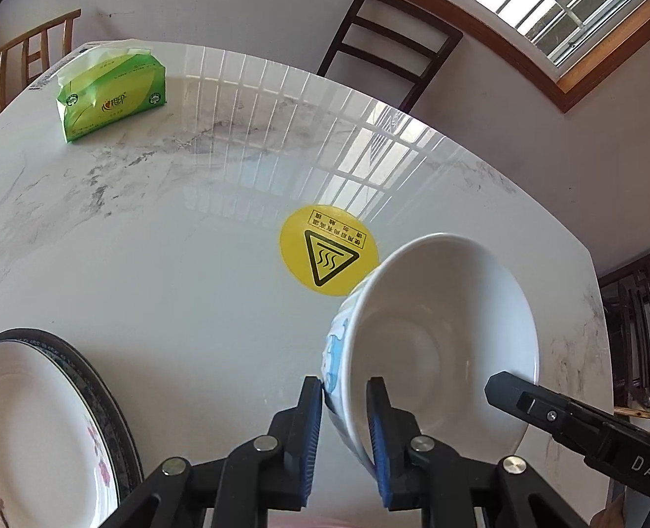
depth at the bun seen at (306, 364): No bun visible.
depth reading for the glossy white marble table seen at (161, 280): 0.214 m.
